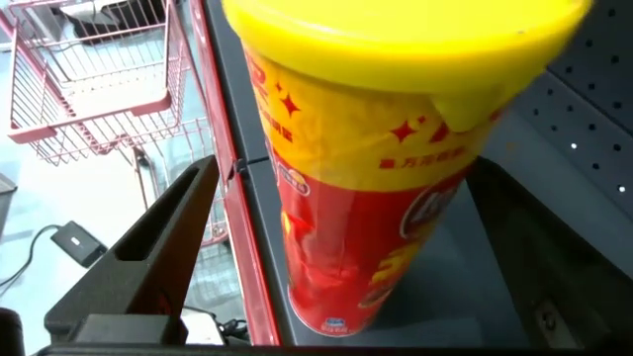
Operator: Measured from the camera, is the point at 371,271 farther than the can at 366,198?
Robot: Yep
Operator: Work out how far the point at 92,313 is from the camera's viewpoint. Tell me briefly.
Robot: 62 millimeters or so.
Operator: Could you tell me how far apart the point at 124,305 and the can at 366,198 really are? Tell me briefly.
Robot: About 57 millimeters apart.
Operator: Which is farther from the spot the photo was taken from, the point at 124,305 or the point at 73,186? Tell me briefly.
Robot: The farther one is the point at 73,186.
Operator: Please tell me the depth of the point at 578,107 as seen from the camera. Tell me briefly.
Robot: It's about 284 millimeters away.
